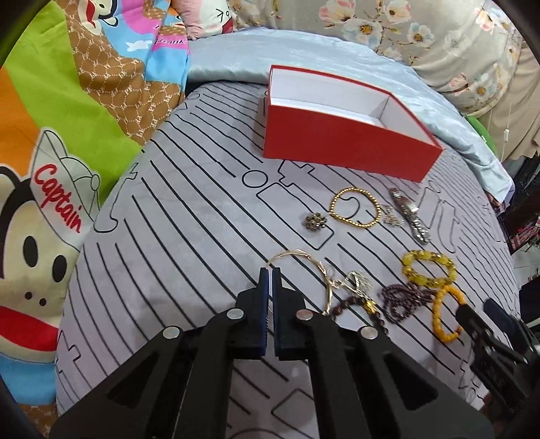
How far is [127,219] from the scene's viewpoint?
0.16 metres

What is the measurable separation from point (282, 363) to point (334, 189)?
0.555ft

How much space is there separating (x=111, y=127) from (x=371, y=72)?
703 millimetres

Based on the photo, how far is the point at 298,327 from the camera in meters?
0.07

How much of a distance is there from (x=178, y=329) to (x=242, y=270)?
88mm

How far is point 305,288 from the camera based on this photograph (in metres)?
0.15

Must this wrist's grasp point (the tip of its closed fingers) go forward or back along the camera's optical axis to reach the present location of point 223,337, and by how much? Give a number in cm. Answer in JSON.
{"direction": "back", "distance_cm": 6.7}

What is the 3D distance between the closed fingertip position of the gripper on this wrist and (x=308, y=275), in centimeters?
4.1

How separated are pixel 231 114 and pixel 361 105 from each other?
240 mm

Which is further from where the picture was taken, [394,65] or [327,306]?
[394,65]

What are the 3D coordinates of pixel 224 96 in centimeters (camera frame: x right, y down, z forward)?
(-7.9, -21.4, 31.0)

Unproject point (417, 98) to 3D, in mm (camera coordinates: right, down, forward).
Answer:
(451, -371, 436)

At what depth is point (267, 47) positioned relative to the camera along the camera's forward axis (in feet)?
1.51

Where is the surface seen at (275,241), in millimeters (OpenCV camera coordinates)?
(4, 18, 169)

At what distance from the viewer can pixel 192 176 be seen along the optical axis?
7.71 inches

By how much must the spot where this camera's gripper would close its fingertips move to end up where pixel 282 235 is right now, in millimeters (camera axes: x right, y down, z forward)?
(11, -22, 43)

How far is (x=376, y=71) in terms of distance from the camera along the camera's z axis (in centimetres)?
53.2

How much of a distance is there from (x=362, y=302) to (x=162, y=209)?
18.7 cm

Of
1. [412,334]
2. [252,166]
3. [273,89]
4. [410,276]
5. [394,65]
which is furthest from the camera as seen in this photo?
[394,65]

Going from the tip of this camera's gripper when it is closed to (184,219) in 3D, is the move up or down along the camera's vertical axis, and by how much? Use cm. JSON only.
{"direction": "up", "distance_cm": 3.5}

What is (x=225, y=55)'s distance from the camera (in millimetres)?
369

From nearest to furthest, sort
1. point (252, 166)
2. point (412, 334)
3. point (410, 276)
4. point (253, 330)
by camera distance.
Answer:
point (253, 330) → point (412, 334) → point (410, 276) → point (252, 166)

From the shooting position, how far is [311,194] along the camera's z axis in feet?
0.66

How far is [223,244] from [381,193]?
181 mm

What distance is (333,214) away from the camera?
0.618ft

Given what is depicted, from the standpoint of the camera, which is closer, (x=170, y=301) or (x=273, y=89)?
(x=170, y=301)

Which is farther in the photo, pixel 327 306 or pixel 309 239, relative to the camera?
pixel 309 239
